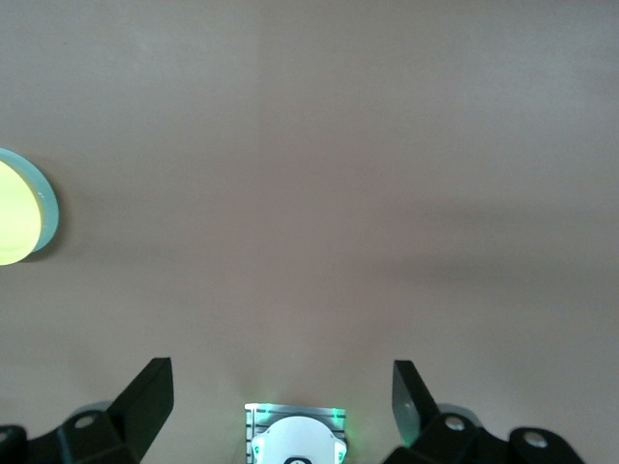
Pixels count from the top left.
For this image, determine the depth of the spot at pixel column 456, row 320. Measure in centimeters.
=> 65.5 cm
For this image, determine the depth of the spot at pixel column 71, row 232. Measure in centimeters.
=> 62.5 cm
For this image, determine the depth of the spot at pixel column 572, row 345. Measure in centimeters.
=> 66.4 cm
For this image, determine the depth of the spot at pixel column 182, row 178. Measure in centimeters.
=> 58.9 cm
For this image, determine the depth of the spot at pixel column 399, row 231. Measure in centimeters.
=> 60.7 cm
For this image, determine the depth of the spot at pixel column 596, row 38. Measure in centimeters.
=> 51.3 cm
